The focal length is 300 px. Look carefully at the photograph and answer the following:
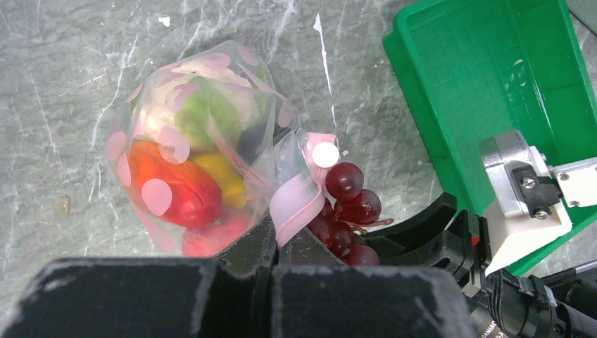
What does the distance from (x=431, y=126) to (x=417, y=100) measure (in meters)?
0.04

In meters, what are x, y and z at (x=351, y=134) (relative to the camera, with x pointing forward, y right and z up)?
(0.394, 0.070, 0.047)

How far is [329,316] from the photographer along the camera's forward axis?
30 mm

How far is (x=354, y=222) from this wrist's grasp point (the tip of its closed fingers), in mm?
41

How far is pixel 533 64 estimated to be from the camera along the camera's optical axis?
45.3 centimetres

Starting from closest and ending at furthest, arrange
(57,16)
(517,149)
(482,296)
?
(517,149) < (482,296) < (57,16)

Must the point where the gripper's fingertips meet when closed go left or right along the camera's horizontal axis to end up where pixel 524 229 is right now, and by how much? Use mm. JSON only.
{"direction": "right", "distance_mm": 130}

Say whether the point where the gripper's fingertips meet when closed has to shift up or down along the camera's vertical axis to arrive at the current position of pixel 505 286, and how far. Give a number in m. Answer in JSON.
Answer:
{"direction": "down", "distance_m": 0.059}

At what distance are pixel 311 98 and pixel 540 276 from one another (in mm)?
472

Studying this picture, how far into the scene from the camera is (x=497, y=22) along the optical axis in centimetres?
44.3

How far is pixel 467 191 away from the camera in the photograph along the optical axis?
0.37 meters

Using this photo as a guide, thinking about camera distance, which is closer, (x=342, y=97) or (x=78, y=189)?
(x=78, y=189)

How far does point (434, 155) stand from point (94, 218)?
1.374 ft

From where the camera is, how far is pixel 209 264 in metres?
0.04

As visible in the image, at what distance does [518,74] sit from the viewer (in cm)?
45.6

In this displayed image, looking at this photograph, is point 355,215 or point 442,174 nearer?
point 355,215

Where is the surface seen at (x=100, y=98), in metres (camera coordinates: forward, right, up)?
(0.321, -0.211, 0.078)

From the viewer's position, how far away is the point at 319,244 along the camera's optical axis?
0.09m

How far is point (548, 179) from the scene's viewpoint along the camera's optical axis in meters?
0.15

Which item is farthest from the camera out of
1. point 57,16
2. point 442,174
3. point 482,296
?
point 442,174

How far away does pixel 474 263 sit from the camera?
0.18m

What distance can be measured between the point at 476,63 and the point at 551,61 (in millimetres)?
104

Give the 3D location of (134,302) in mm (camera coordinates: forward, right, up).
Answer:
(31, -17, -14)

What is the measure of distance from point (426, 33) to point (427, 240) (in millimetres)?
319

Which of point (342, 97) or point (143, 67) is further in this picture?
point (342, 97)

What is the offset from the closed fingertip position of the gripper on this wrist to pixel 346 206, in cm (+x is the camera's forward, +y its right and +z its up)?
(1.3, 3.2, -0.2)

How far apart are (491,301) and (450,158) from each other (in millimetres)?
212
